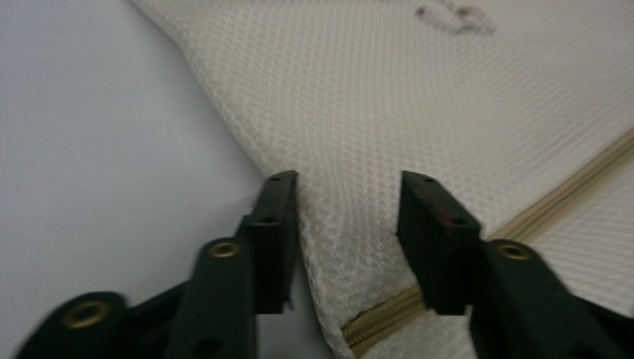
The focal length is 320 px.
Prompt: I'd like the distance from the camera to point [229, 278]. [cm]
Response: 5.8

Prompt: I'm wondering how far point [85, 36] is from point [444, 269]. [cm]
Response: 20.2

Prompt: Need depth of point [386, 223] from the camera. [cm]
Response: 11.3

Prompt: Which sits closer to the camera, point [405, 144] or point [444, 269], in this frame?
Response: point [444, 269]

